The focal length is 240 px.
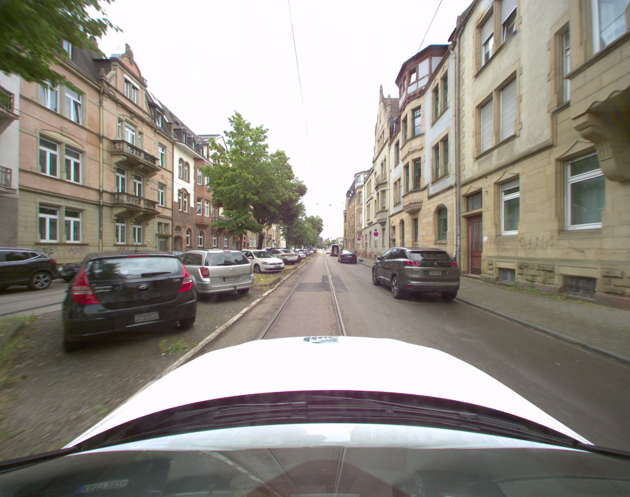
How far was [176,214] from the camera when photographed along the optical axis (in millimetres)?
24489

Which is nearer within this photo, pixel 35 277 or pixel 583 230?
pixel 583 230

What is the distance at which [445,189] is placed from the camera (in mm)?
12874

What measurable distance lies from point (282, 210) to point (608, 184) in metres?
18.0

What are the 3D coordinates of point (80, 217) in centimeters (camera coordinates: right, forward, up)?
(-1526, 1504, 184)

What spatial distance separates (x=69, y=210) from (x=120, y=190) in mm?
4056

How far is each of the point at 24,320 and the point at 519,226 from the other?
13.1 meters

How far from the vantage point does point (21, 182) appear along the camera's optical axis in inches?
467

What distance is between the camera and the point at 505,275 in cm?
889

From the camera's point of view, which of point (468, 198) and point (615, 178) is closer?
point (615, 178)

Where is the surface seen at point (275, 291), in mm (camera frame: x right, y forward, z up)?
(-1552, 8219, -1538)

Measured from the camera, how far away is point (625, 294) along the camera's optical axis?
523 cm

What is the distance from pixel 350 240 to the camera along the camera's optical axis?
5557 cm

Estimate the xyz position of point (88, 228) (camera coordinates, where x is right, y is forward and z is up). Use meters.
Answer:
(-15.05, 15.37, 1.17)

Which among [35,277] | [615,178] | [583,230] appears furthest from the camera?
[35,277]

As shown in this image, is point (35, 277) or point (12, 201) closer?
point (35, 277)

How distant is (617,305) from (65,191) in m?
23.9

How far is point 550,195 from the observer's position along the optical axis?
275 inches

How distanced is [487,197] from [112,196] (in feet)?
75.0

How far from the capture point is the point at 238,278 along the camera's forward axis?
6.83 metres

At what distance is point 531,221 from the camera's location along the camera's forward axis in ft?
25.0

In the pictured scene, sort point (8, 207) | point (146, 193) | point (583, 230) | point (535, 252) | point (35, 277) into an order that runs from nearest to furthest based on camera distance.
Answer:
point (583, 230), point (535, 252), point (35, 277), point (8, 207), point (146, 193)

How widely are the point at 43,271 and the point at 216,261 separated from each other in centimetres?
835
